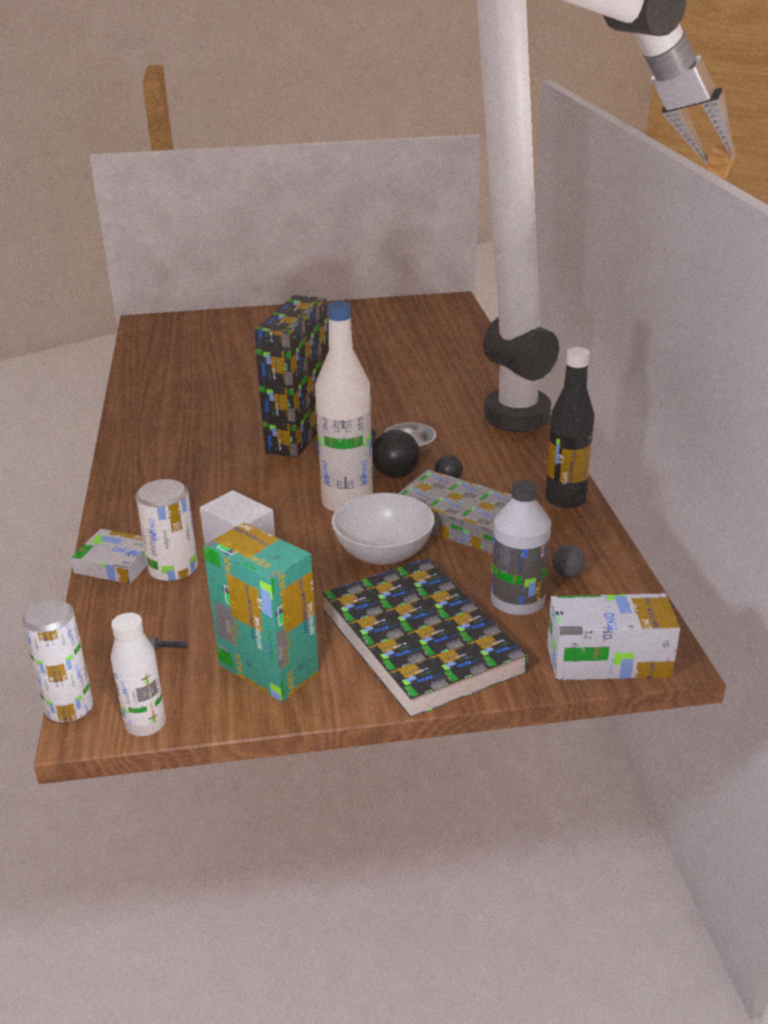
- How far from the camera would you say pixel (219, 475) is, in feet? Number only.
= 5.2
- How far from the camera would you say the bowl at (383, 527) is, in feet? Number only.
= 4.7
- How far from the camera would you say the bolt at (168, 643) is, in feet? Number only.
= 4.0
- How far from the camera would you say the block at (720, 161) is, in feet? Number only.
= 5.7
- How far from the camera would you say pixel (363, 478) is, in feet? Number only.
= 4.9
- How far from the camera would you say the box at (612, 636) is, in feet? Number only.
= 3.8
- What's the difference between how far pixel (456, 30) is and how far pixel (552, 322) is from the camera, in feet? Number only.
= 6.6
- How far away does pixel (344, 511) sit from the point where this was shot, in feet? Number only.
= 4.7
